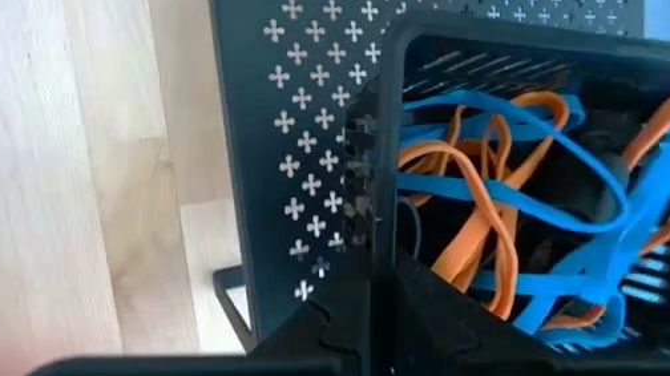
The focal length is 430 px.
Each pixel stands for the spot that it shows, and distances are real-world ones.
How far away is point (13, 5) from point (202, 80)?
10.8 centimetres

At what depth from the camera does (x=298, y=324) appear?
0.065 metres

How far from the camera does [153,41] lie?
275 mm

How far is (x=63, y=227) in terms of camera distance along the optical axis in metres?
0.261

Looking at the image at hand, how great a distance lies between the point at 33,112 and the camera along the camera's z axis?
0.251m

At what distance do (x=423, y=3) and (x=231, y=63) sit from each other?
0.081 m

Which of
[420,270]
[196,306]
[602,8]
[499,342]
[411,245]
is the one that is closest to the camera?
[499,342]

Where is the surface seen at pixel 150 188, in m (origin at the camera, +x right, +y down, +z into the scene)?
(-0.119, 0.000, 0.280)

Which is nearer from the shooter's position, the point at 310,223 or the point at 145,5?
the point at 310,223

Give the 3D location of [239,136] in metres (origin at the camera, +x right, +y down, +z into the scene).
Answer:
(-0.033, -0.018, 0.150)

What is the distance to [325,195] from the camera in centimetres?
16.4

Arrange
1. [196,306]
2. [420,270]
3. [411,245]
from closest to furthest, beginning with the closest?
1. [420,270]
2. [411,245]
3. [196,306]

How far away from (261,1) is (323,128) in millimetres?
48

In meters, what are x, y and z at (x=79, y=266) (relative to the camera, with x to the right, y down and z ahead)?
(-0.158, 0.048, 0.266)

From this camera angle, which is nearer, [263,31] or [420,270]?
[420,270]

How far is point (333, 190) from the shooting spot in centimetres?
16.5

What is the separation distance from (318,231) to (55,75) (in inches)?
7.90

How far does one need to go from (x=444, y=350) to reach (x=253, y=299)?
106mm

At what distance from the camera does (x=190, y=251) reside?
0.293 meters

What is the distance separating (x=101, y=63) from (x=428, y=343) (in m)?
0.271

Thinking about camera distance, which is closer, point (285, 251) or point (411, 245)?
point (411, 245)

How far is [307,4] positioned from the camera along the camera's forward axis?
153 millimetres

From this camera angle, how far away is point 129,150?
27.3cm
